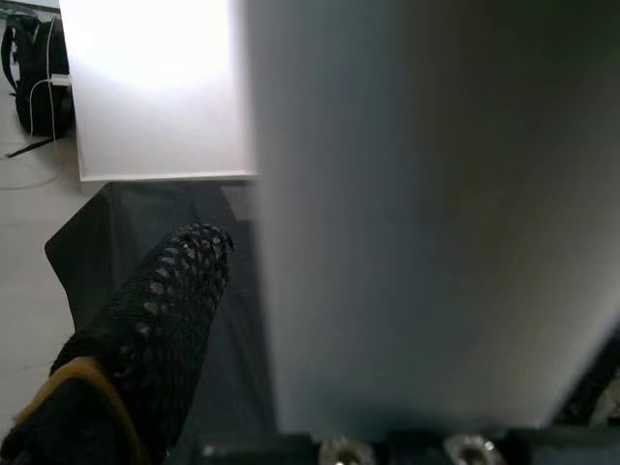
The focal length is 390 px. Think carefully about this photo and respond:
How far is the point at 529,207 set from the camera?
0.043 metres

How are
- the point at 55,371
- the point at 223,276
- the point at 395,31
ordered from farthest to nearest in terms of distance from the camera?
the point at 223,276, the point at 55,371, the point at 395,31

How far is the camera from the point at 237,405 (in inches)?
9.25

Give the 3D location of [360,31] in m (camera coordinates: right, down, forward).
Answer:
(0.005, -0.020, 0.040)

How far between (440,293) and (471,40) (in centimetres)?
2.8

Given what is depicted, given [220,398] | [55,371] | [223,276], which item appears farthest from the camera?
[220,398]

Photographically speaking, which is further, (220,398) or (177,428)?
(220,398)

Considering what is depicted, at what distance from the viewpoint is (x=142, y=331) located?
0.062 metres

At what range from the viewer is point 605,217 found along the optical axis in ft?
0.144

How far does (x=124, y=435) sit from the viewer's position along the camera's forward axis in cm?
6.1

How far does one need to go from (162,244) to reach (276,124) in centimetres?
5.0

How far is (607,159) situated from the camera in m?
0.040

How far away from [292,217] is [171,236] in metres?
0.049

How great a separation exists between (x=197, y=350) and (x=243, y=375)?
19.3 centimetres

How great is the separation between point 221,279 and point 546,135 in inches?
2.81

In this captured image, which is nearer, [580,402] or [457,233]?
[457,233]

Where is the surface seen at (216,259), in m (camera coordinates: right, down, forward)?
(-0.021, 0.006, 0.090)

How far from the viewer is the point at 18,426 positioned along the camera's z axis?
0.049 meters

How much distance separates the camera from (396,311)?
0.050 metres

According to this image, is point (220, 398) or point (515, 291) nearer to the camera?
point (515, 291)

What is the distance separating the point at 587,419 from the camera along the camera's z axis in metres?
0.069

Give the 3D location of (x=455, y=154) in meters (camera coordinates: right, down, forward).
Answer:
(0.016, -0.008, 0.041)
